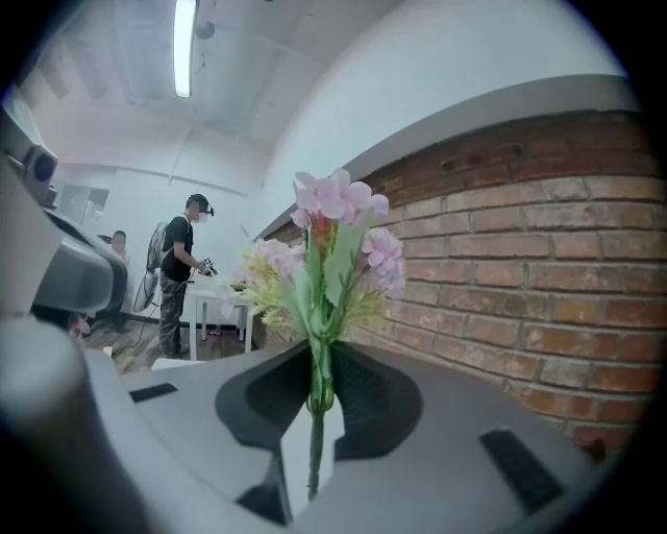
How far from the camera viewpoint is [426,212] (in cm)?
38.0

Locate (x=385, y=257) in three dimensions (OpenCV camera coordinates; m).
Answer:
(0.043, -0.007, 0.111)

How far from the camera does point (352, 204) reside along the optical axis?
105 mm

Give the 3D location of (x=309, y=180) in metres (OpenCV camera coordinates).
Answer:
(-0.012, -0.061, 0.104)

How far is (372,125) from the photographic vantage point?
385 millimetres

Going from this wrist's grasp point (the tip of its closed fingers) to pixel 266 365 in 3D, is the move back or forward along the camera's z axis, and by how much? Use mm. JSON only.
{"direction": "back", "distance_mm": 40}

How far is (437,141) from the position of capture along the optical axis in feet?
1.007

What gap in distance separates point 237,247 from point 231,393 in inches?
96.74

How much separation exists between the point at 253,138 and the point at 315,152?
2.342 m

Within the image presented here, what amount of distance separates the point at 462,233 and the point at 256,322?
6.479ft

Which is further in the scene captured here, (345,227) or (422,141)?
(422,141)

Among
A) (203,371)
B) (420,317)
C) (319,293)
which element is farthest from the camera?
(420,317)

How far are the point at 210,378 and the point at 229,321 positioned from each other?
2.580m

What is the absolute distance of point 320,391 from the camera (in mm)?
91

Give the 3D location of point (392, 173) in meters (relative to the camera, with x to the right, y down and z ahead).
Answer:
(0.238, -0.333, 0.491)

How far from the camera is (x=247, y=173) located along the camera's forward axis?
2.151 metres

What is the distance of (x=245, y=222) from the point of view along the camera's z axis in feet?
7.158

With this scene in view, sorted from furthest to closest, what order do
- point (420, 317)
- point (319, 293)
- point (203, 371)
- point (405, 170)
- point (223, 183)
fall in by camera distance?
point (223, 183), point (405, 170), point (420, 317), point (319, 293), point (203, 371)

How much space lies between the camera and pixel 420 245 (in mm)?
388

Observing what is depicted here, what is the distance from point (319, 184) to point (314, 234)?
37mm

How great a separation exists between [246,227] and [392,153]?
2.291 m

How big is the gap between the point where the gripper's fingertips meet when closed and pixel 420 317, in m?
0.361

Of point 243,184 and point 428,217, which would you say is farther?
point 243,184

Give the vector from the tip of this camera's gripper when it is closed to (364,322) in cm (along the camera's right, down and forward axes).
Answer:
(13.6, 13.7, 39.6)

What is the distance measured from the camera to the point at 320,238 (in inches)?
3.97

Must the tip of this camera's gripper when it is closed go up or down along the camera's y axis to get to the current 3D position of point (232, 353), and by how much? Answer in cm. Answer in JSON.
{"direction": "down", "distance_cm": 94.0}

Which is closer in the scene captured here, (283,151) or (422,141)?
(422,141)
